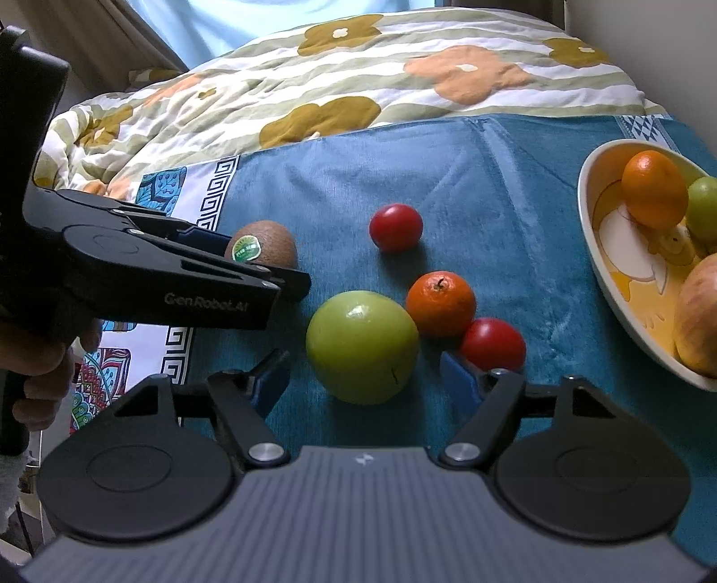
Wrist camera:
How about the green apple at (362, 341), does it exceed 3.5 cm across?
Yes.
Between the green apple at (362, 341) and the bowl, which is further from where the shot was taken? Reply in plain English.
Measured from the camera, the farther of the bowl and the green apple at (362, 341) is the bowl.
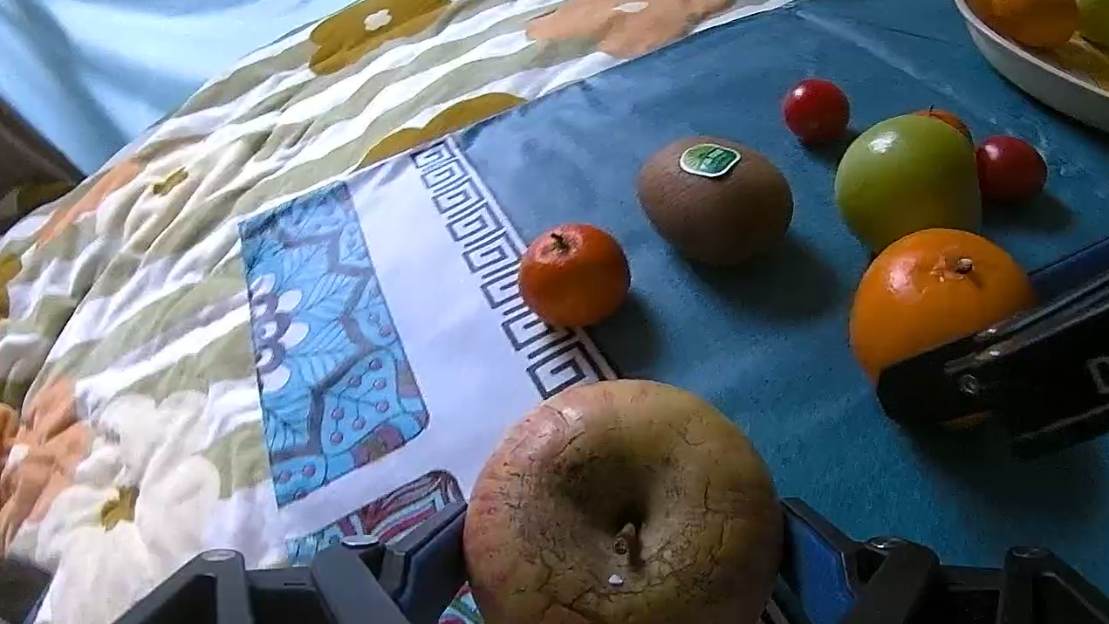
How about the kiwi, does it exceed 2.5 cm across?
Yes.
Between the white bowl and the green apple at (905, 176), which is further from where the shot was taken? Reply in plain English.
Measured from the camera, the farther of the green apple at (905, 176) and the white bowl is the white bowl.
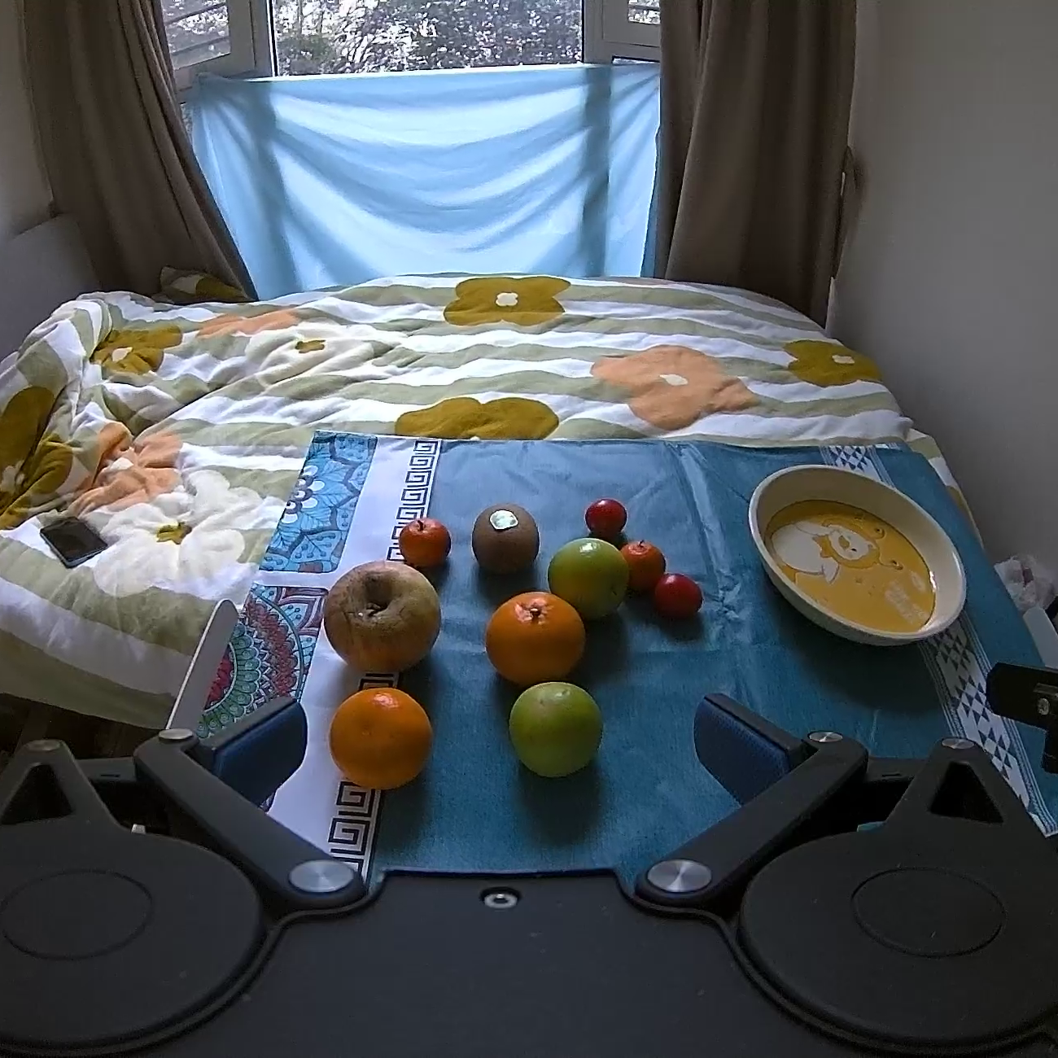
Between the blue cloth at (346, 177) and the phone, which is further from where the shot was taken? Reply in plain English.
Measured from the camera, the farther of the phone and the blue cloth at (346, 177) is the blue cloth.
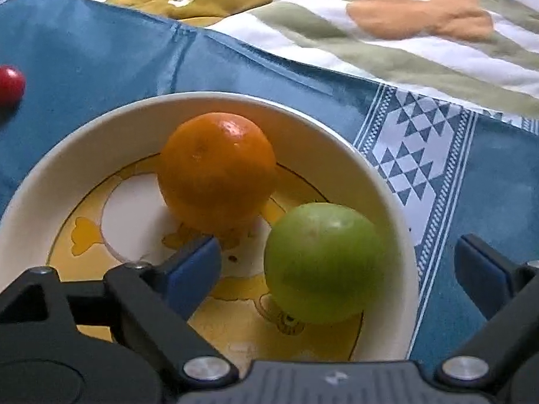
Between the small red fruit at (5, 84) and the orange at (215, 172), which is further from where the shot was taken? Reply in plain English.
Measured from the camera, the farther of the orange at (215, 172) and the small red fruit at (5, 84) is the small red fruit.
